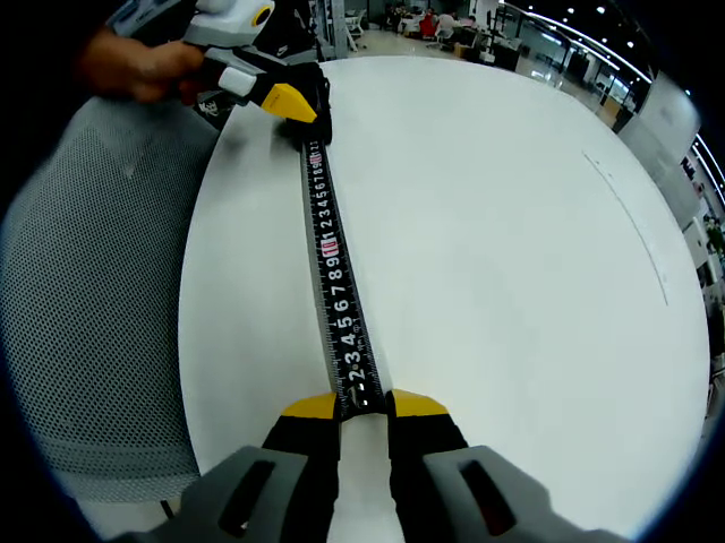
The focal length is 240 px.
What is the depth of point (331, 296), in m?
0.140
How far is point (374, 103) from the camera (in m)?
0.262
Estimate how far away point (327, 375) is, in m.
0.132
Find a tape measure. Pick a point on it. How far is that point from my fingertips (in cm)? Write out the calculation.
Where the fingertips would meet: at (373, 389), depth ≈ 12.5 cm
Tape measure: at (348, 351), depth ≈ 12.4 cm
Ahead = object depth - fingertip depth = 12.4 - 12.5 = -0.1 cm
Right of the fingertips ≈ -1.4 cm
Down from the fingertips ≈ -2.4 cm
Distance = sqrt(ahead^2 + right^2 + down^2) = sqrt((-0.1)^2 + (-1.4)^2 + (-2.4)^2) = 2.8 cm
